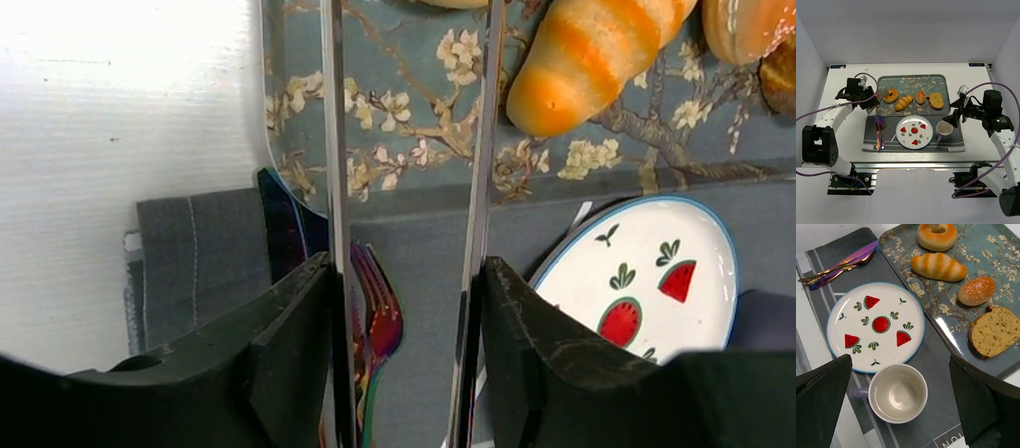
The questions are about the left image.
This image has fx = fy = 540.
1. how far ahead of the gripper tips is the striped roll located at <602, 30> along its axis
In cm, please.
13.7 centimetres.
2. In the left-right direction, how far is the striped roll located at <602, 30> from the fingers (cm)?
Right by 8.5 centimetres.
